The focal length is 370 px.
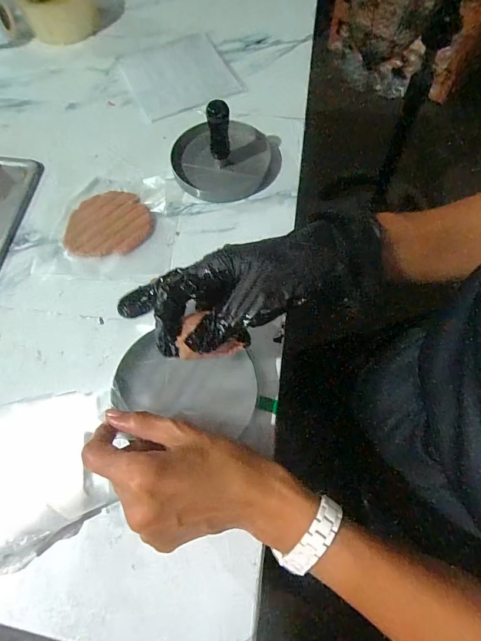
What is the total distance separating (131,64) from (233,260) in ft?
1.348

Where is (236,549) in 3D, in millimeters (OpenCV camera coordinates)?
(-3, 169, 276)

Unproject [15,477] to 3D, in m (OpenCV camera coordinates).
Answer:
(-0.166, 0.116, 0.276)

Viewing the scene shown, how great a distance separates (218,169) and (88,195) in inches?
5.74

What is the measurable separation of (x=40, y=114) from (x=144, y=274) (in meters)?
0.274

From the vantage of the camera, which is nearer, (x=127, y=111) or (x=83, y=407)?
(x=83, y=407)

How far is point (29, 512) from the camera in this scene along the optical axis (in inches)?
10.29

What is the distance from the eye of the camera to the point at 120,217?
390 millimetres

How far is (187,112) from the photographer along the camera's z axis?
0.458 m

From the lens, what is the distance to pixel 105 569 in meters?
0.267

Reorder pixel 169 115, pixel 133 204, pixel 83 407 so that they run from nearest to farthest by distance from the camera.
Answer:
pixel 83 407, pixel 133 204, pixel 169 115

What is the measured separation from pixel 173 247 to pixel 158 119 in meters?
0.193

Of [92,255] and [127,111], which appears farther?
[127,111]

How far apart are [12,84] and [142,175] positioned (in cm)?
24.5

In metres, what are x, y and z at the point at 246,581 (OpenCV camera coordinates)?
(0.004, 0.186, 0.267)

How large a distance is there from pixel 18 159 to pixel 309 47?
0.409 m

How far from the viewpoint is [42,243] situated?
0.384m

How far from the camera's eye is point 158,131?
0.454 metres

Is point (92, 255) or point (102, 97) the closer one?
point (92, 255)

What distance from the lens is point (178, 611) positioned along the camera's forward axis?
0.850 feet

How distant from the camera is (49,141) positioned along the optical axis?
1.442ft

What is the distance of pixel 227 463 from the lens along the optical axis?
0.784ft

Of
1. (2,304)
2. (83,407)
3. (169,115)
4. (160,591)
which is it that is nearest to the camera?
(160,591)
